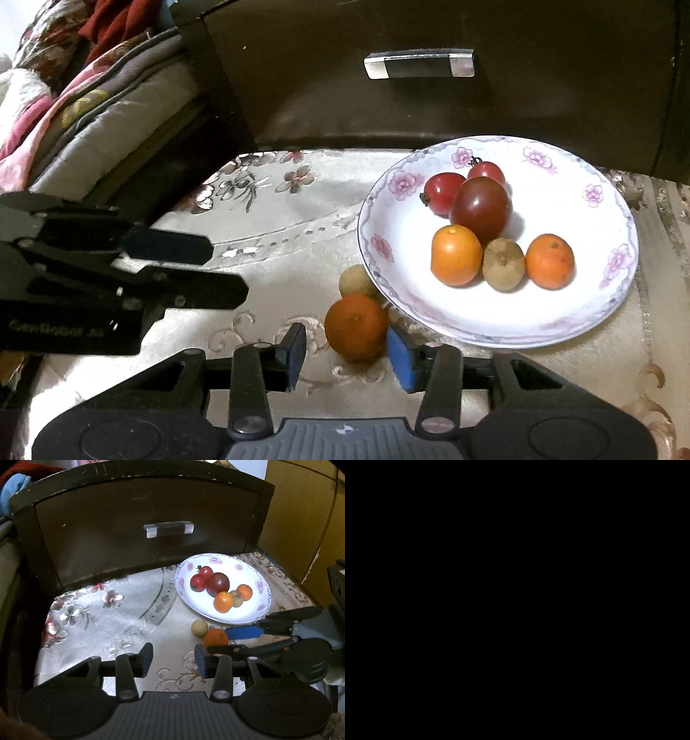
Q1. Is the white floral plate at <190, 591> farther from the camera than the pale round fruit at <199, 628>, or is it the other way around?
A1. white floral plate

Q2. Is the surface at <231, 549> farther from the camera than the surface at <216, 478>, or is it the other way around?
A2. surface at <231, 549>

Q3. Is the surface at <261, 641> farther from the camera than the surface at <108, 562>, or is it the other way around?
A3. surface at <108, 562>

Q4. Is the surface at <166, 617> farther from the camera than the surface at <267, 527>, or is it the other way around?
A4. surface at <267, 527>

